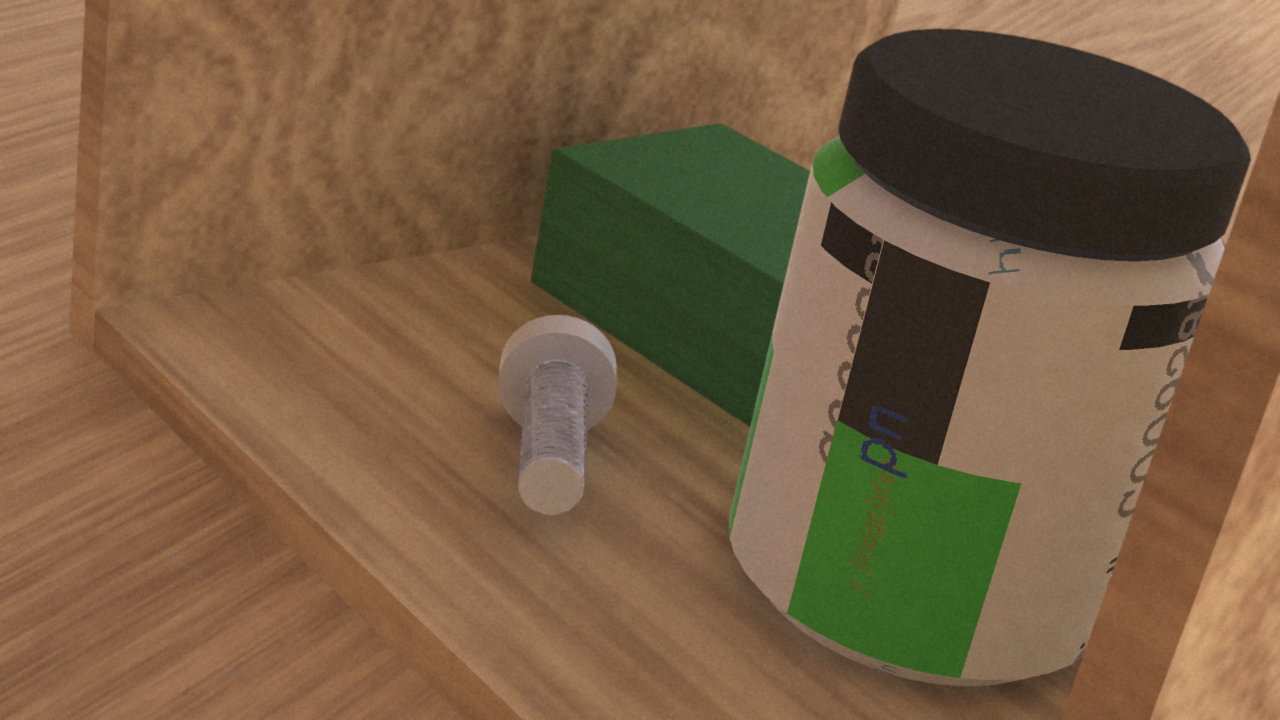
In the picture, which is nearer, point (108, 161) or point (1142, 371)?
point (1142, 371)

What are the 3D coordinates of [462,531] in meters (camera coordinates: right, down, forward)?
(-0.031, 0.030, 0.339)

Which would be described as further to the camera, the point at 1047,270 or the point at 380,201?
the point at 380,201

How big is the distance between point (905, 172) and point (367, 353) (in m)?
0.14

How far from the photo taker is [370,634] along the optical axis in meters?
0.32

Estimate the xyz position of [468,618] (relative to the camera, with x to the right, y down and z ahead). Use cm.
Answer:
(-2.8, 4.3, 31.6)

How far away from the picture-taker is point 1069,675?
0.33 m

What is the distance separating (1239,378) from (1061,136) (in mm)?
105

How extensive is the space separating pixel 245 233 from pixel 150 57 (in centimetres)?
4.8

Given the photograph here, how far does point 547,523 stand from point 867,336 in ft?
0.26

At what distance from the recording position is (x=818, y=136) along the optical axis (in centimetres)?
51.0

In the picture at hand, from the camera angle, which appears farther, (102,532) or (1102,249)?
(102,532)

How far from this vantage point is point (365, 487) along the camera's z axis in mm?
346

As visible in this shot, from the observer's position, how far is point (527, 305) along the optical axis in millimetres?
425

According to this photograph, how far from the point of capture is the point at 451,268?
0.43 metres

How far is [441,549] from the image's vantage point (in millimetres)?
333

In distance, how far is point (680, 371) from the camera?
40.4 centimetres
